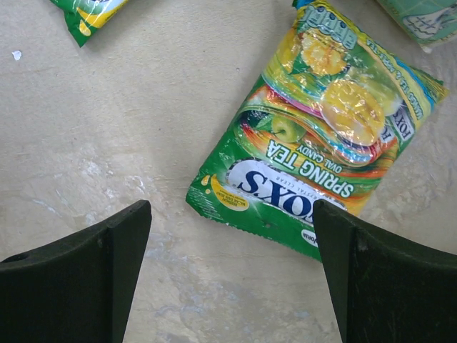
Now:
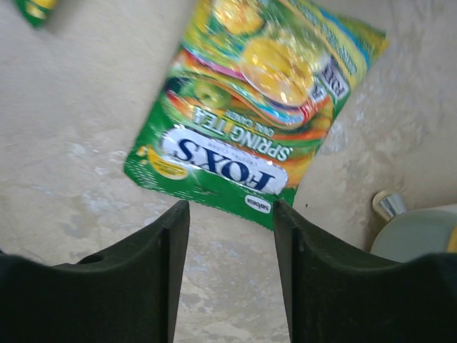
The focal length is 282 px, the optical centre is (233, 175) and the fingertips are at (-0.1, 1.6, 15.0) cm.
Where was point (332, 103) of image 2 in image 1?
[398, 144]
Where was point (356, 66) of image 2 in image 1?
[423, 111]
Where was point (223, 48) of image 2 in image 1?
[305, 87]
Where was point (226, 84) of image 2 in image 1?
[303, 121]
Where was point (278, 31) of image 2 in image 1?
[357, 75]
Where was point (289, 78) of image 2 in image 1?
[364, 119]
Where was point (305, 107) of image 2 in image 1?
[374, 147]
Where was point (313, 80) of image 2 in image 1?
[384, 122]
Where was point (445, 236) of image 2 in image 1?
out of view
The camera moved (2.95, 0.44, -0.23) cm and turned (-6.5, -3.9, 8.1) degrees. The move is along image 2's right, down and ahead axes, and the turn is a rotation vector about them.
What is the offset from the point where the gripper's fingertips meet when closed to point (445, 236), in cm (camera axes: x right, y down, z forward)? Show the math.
Same point in image 1: out of view, so can't triangulate
Estimated depth ≈ 16.5 cm
Right of the camera ≈ 12.7 cm
Down from the camera ≈ 3.7 cm
Offset = (right, down, depth) − fingertips = (12.7, 3.7, 16.5) − (-0.1, 1.6, 15.0) = (12.8, 2.1, 1.5) cm
Is that point where the fingertips would close? no
